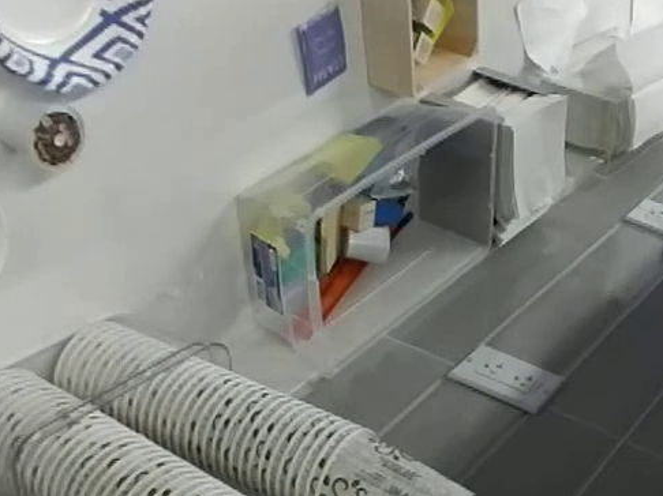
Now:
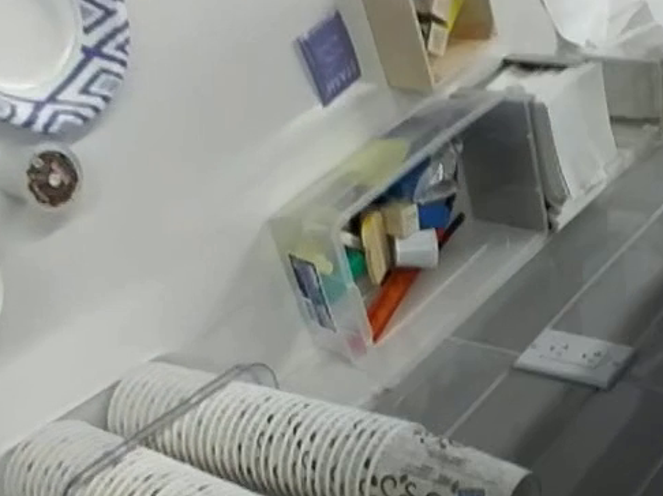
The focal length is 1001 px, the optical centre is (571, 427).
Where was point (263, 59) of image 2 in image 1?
[263, 43]
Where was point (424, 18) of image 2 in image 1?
[416, 27]
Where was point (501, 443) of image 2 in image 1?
[433, 455]
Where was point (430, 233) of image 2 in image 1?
[384, 231]
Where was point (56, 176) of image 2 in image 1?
[62, 137]
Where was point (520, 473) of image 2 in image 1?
[466, 495]
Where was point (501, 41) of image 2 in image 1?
[478, 57]
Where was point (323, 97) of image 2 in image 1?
[308, 87]
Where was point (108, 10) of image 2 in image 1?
out of view
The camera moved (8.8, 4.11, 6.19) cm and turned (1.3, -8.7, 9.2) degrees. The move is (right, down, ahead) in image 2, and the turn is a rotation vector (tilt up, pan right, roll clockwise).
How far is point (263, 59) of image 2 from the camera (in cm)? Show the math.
In image 1: (263, 43)
Lens distortion: small
Without the rotation = (263, 43) rotated by (-1.3, 8.7, -9.2) degrees = (372, 122)
Disparity in x = 372 − 263 = 109 px
Pixels from centre = 372 − 571 = -199 px
Depth = (focal length × move right − pixels from centre × move ahead) ÷ disparity = (1001 × 8.8 − (-199) × 6.19) ÷ 109 = (8808.8 − (-1231.81)) ÷ 109 = 10040.61 ÷ 109 = 92.1 cm
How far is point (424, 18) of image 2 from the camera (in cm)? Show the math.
In image 1: (416, 27)
Lens distortion: small
Without the rotation = (416, 27) rotated by (-1.3, 8.7, -9.2) degrees = (511, 76)
Disparity in x = 511 − 424 = 87 px
Pixels from centre = 511 − 571 = -60 px
Depth = (focal length × move right − pixels from centre × move ahead) ÷ disparity = (1001 × 8.8 − (-60) × 6.19) ÷ 87 = (8808.8 − (-371.4)) ÷ 87 = 9180.2 ÷ 87 = 105.5 cm
